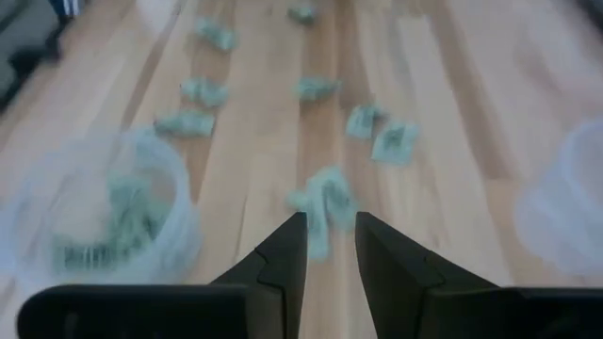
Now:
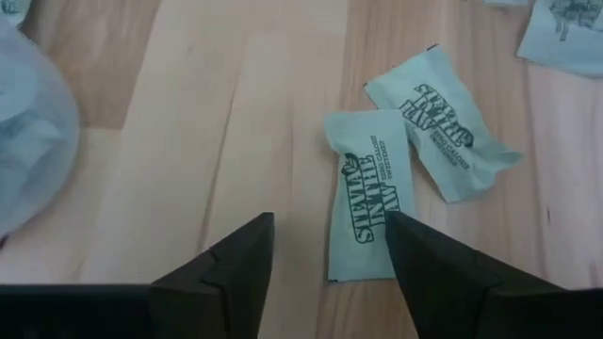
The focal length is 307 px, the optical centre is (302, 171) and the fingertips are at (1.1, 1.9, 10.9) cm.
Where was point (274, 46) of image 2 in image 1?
[263, 164]
